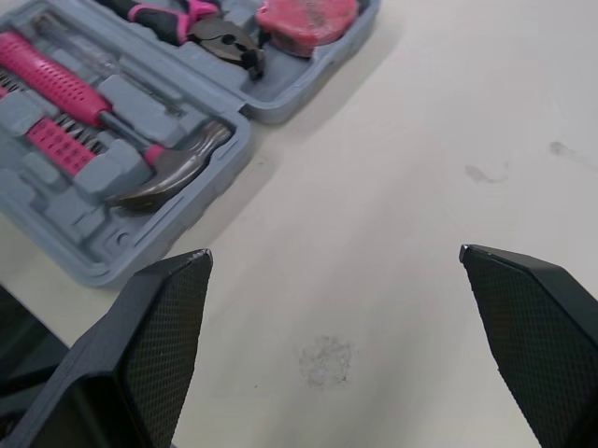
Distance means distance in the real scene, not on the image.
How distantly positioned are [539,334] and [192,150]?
0.597 feet

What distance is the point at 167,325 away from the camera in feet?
0.234

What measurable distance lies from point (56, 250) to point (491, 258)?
19.4 cm

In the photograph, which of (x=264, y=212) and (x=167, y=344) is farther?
(x=264, y=212)

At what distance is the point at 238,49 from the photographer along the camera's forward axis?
228 mm

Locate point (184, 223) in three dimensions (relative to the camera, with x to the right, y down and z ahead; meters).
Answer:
(-0.062, -0.001, 0.196)

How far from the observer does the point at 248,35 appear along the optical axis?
235mm

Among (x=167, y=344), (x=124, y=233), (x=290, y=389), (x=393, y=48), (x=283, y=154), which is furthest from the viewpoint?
(x=393, y=48)

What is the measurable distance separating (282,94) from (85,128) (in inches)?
4.72

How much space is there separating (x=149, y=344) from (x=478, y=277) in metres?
0.078

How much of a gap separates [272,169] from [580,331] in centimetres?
17.5

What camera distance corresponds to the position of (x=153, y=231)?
18.4cm

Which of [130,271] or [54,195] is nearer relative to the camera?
[130,271]

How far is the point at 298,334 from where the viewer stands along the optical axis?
0.603 ft

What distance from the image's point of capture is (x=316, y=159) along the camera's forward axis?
0.712 feet

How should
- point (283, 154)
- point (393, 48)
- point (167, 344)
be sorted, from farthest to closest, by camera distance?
1. point (393, 48)
2. point (283, 154)
3. point (167, 344)

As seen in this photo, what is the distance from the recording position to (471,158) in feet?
0.714

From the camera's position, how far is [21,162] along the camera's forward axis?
0.210 m

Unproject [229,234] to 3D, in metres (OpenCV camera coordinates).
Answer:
(-0.039, 0.005, 0.202)

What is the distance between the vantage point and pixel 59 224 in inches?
7.76

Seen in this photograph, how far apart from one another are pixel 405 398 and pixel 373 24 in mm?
237

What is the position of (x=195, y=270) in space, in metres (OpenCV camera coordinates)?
(-0.025, 0.011, 0.090)
